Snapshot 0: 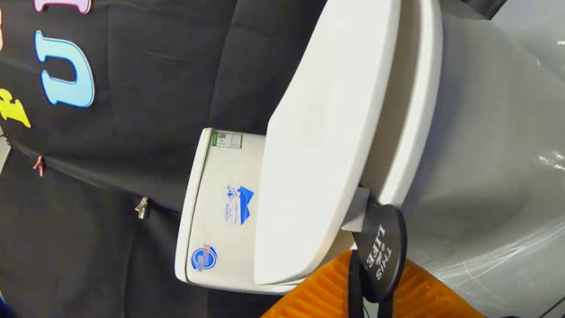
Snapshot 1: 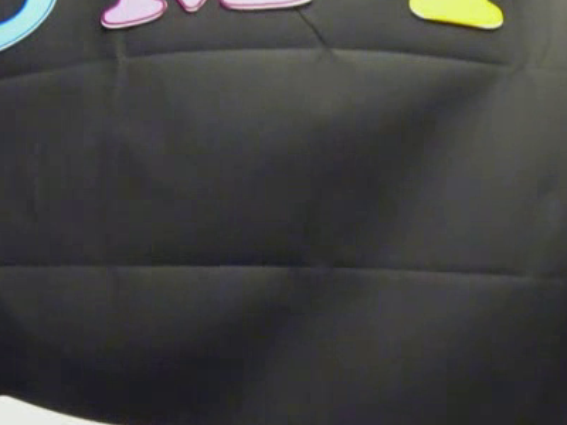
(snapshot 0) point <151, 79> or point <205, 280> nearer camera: point <205, 280>
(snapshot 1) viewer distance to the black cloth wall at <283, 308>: 67.4 cm
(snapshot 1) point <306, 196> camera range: 67.8 cm
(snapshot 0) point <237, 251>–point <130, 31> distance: 64.5 cm
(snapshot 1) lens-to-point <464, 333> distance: 65.5 cm
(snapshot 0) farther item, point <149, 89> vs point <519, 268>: point <149, 89>
